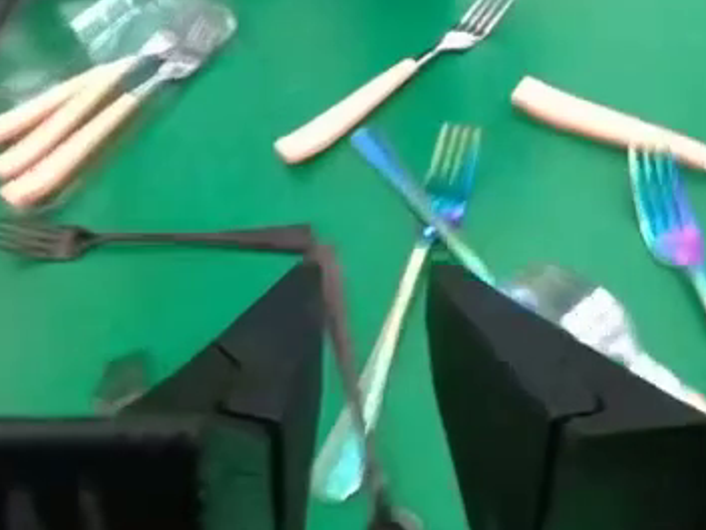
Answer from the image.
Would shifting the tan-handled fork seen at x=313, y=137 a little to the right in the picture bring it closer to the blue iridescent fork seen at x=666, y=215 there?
yes
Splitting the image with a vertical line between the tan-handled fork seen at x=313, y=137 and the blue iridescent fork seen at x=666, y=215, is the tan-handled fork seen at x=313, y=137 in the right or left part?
left
